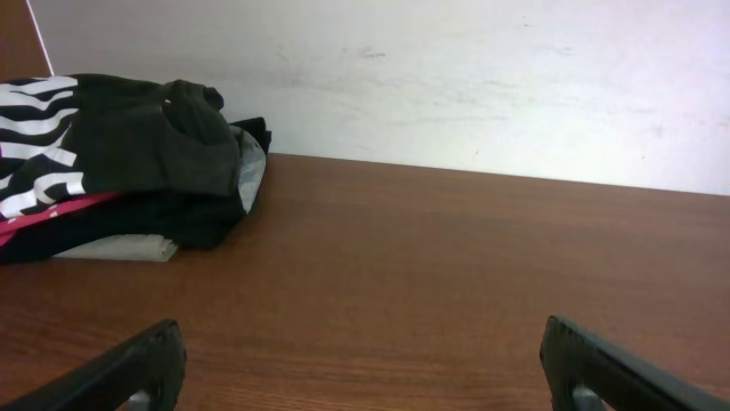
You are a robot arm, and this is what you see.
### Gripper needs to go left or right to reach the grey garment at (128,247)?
Left.

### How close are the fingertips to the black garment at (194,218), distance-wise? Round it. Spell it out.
Thirty-two centimetres.

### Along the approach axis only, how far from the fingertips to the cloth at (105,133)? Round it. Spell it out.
Twenty-seven centimetres.

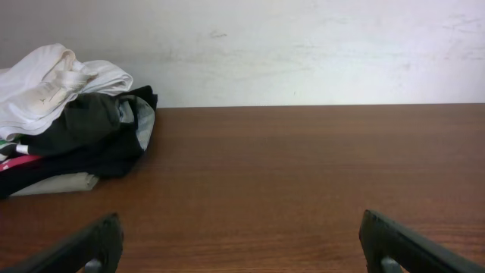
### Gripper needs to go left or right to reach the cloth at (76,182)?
Left.

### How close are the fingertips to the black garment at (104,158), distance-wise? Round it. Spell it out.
Thirty-three centimetres.

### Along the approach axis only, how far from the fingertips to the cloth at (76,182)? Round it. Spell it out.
Twenty-one centimetres.

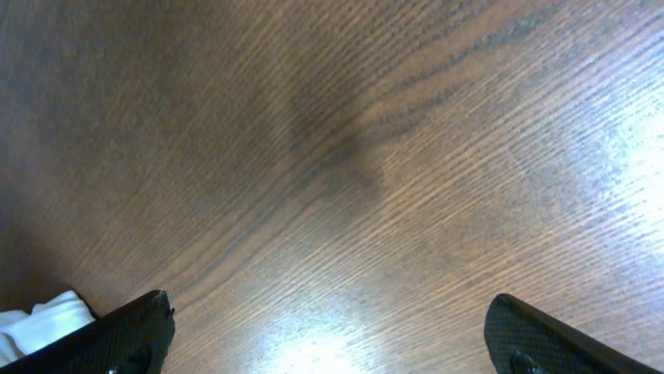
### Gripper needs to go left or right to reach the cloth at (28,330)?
Left.

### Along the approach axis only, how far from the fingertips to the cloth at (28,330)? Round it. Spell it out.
Ten centimetres.

